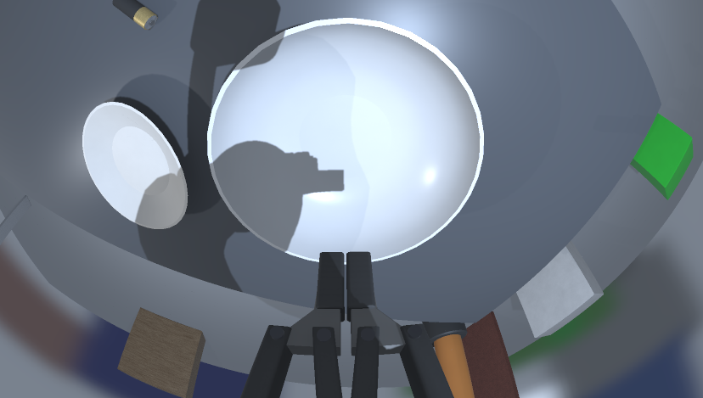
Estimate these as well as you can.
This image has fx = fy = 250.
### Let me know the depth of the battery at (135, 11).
103mm

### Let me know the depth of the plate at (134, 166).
198mm

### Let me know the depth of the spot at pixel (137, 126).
170mm

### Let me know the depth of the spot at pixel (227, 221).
251mm

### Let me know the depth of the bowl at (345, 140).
196mm

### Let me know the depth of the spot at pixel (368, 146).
200mm

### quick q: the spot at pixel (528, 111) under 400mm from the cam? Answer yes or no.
yes

